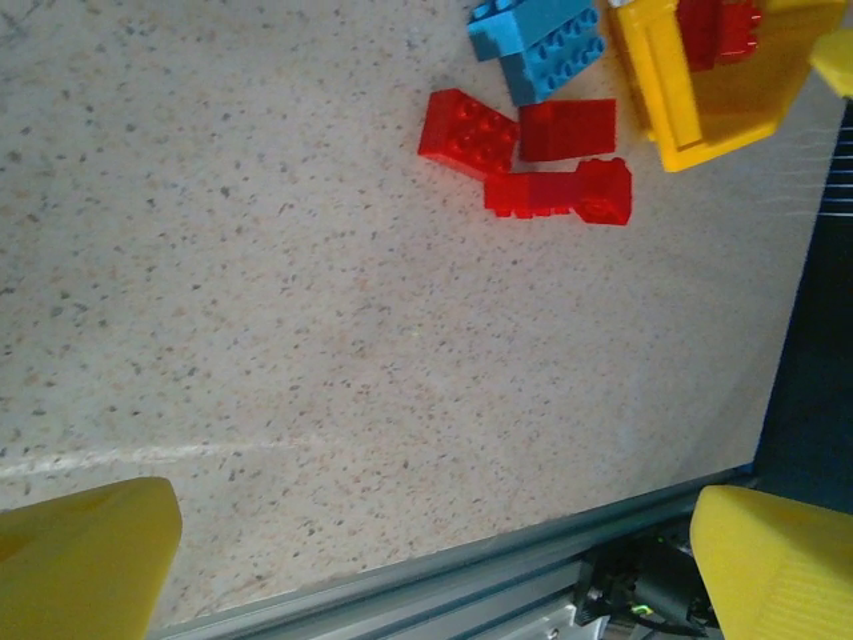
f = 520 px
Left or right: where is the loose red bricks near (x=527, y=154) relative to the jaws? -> Right, judging by the image.
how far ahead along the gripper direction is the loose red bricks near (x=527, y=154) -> 24.3 cm along the approach axis.
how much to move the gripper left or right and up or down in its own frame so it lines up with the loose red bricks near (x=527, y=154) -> Go 5.2 cm right and 2.2 cm up.
